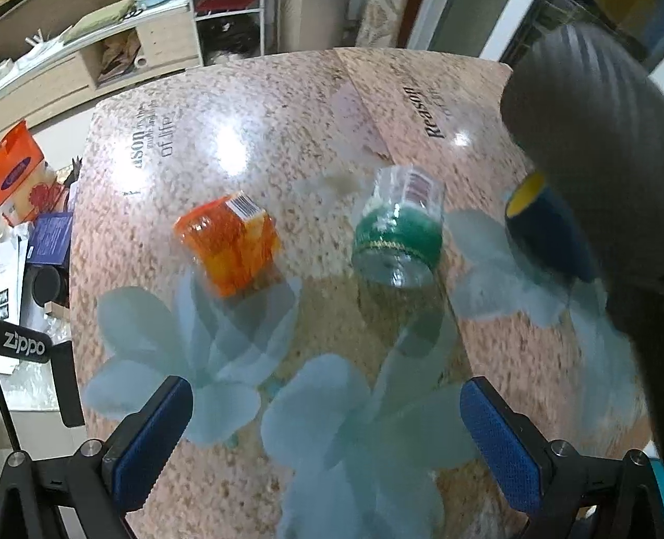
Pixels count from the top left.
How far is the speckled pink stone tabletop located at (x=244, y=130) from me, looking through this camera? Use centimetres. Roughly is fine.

Around 29 cm.

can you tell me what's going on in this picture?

a robot gripper with blue-padded fingers is over a speckled table with flower designs, with an orange packet, a clear and green container and a dark cup on it, in a cluttered room.

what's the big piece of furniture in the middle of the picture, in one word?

table

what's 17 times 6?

it's 102

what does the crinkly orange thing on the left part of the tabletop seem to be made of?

thin shiny plastic

